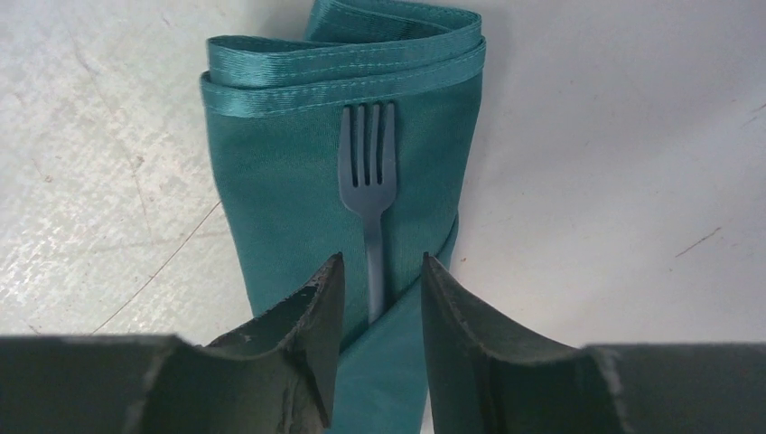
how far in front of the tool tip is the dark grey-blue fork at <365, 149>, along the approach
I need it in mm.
about 25 millimeters
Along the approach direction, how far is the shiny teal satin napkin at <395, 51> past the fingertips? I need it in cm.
about 2.9 centimeters
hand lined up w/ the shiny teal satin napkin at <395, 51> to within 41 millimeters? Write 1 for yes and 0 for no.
0
